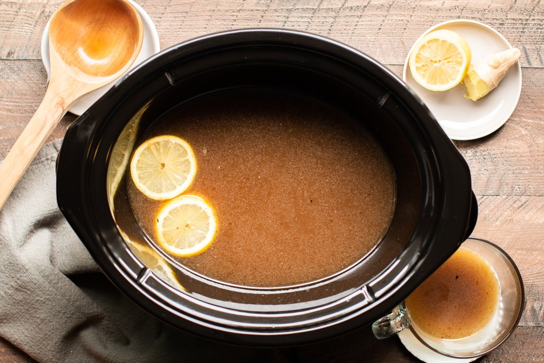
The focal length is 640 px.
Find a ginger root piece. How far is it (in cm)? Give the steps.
Pixel: (489, 73)
Edge pixels: (465, 94), (517, 48)
Apparent span = √((517 - 465)² + (94 - 48)²) = 69 px
Physical span ≈ 6.6 cm
Distance from the camera = focal length × physical span / apparent span = 640 × 6.6 / 69 = 61.2 cm
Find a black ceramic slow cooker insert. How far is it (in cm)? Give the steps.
Pixel: (321, 81)
Edge pixels: (60, 156), (475, 211)
Apparent span = √((475 - 60)² + (211 - 156)²) = 419 px
Physical span ≈ 34.2 cm
Distance from the camera = focal length × physical span / apparent span = 640 × 34.2 / 419 = 52.2 cm
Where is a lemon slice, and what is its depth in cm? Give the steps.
Pixel: (163, 167)
Edge pixels: (136, 186), (191, 148)
Apparent span = √((191 - 136)² + (186 - 148)²) = 67 px
Physical span ≈ 6.3 cm
Distance from the camera = focal length × physical span / apparent span = 640 × 6.3 / 67 = 60.2 cm
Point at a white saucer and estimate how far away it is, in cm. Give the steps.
Pixel: (453, 101)
Edge pixels: (467, 139), (477, 22)
Apparent span = √((477 - 467)² + (139 - 22)²) = 117 px
Physical span ≈ 11.3 cm
Distance from the camera = focal length × physical span / apparent span = 640 × 11.3 / 117 = 61.8 cm
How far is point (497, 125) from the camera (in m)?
0.617
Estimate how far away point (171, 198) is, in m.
0.606
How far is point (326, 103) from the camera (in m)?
0.601
